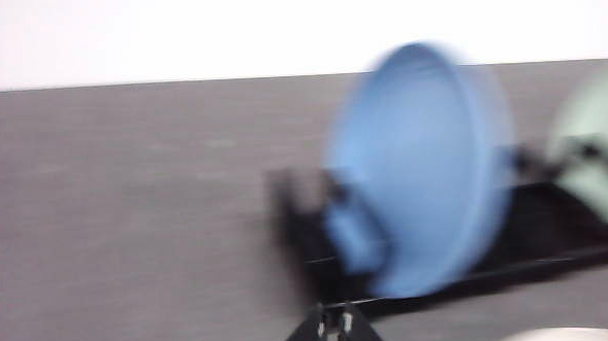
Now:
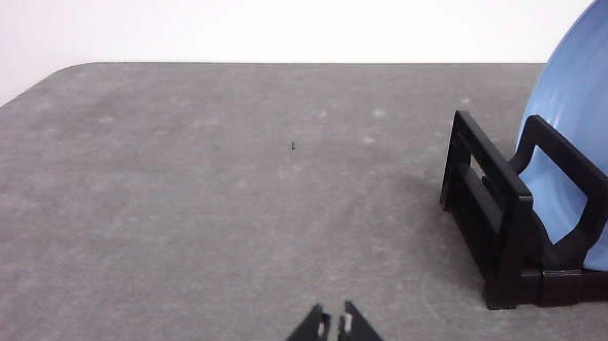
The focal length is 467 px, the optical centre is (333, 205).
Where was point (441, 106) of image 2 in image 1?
[269, 126]
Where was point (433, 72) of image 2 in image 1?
[263, 85]
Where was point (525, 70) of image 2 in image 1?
[345, 78]
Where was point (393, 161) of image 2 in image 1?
[225, 194]
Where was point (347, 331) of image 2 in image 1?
on the gripper
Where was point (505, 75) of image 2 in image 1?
[327, 86]
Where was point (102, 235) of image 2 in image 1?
out of view
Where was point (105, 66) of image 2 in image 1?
out of view
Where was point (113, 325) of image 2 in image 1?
out of view
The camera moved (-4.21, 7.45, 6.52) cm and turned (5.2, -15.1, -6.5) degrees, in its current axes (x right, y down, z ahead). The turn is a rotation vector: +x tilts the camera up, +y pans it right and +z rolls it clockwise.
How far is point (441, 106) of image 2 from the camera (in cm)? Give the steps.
Same point in image 1: (269, 126)
Lens distortion: small
With the camera's turn undone = (269, 126) rotated by (-5.2, 15.1, 6.5) degrees = (400, 169)
Shift in y = 169 − 106 = 63 px
Pixels from centre = 169 − 205 = -36 px
Depth = (focal length × move down − pixels from centre × move ahead) / shift = (467 × 7.45 − (-36) × 6.52) / 63 = (3479.15 − (-234.72)) / 63 = 3713.87 / 63 = 59.0 cm
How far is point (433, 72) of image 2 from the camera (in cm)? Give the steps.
Same point in image 1: (263, 85)
Lens distortion: small
With the camera's turn undone = (263, 85) rotated by (-5.2, 15.1, 6.5) degrees = (398, 129)
Shift in y = 129 − 72 = 57 px
Pixels from centre = 129 − 205 = -76 px
Depth = (focal length × move down − pixels from centre × move ahead) / shift = (467 × 7.45 − (-76) × 6.52) / 57 = (3479.15 − (-495.52)) / 57 = 3974.67 / 57 = 69.7 cm
